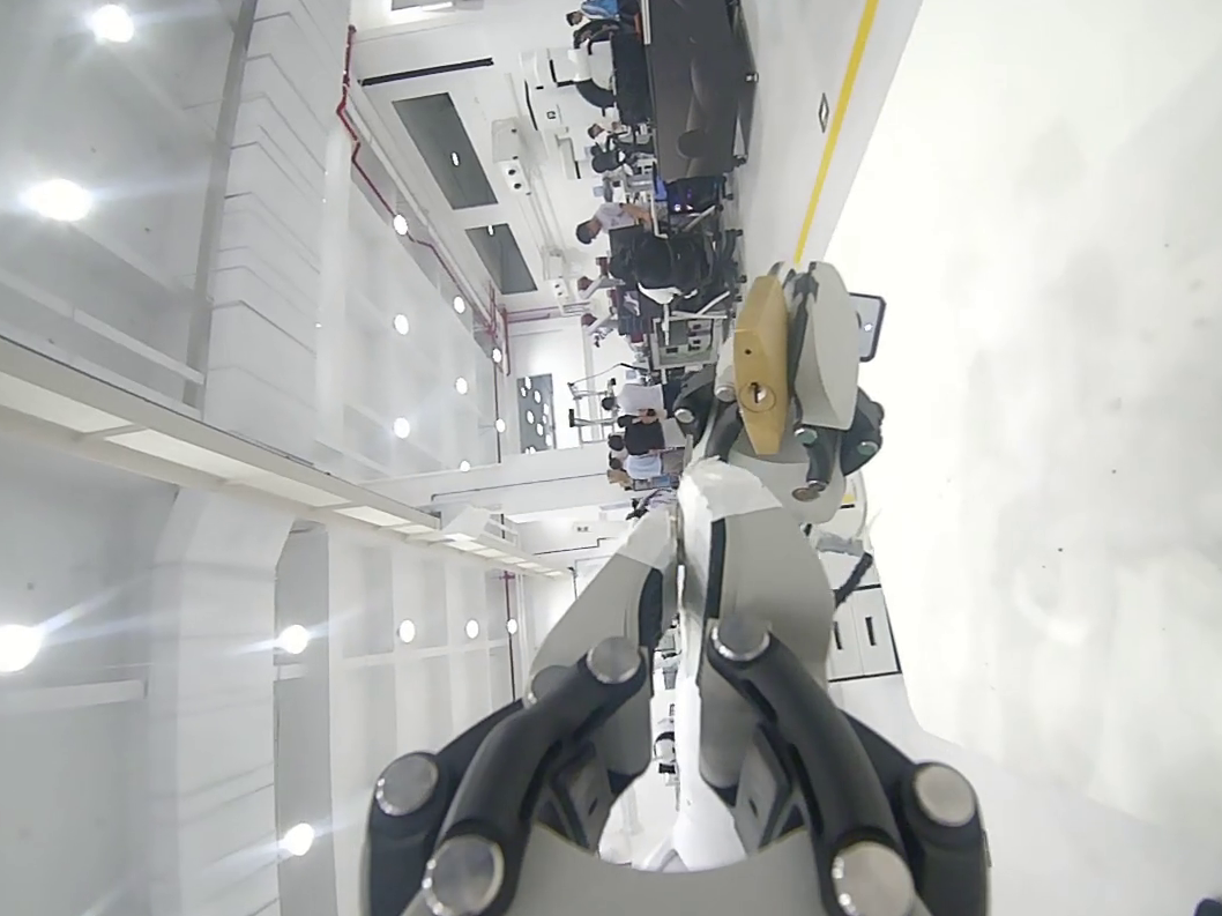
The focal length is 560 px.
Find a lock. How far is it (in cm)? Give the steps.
Position in the image: (760, 367)
Edge pixels: (733, 365), (788, 363)
Span in pixels = √((788 − 733)² + (365 − 363)²) = 55 px
True span ≈ 1.7 cm
Depth = focal length × true span ÷ span in pixels = 560 × 1.7 ÷ 55 = 17.3 cm
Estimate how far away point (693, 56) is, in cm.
332.4
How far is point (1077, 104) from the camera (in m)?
0.280
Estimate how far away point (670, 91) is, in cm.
341.3
